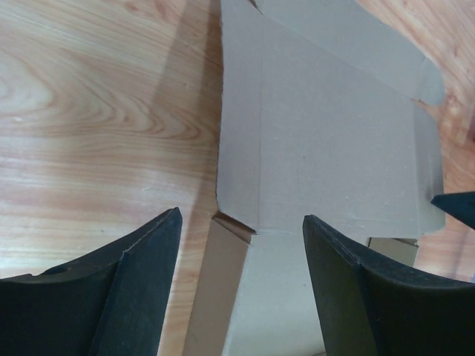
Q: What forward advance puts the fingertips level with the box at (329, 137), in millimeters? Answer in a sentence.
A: Projected onto the approach axis, the distance from the fingertips to the box at (329, 137) comes to 128 mm.
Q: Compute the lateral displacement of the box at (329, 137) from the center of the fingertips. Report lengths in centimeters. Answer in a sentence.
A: The arm's lateral step to align the jaws with the box at (329, 137) is 8.0 cm right.
